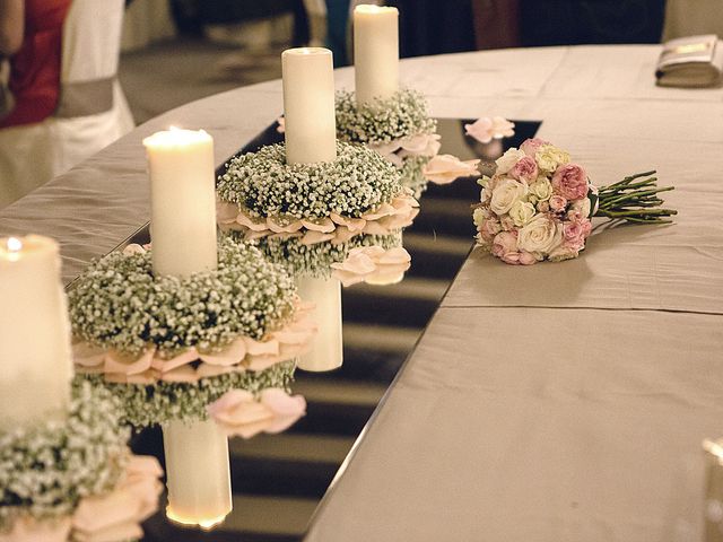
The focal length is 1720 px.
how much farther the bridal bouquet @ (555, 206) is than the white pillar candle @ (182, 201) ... 1.1 ft
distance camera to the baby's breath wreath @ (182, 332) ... 6.0 ft
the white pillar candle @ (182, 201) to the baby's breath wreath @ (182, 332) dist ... 0.5 ft
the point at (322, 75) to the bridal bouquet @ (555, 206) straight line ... 1.2 ft
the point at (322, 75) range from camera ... 7.6 ft
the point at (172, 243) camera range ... 6.2 ft
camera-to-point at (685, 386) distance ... 6.1 ft
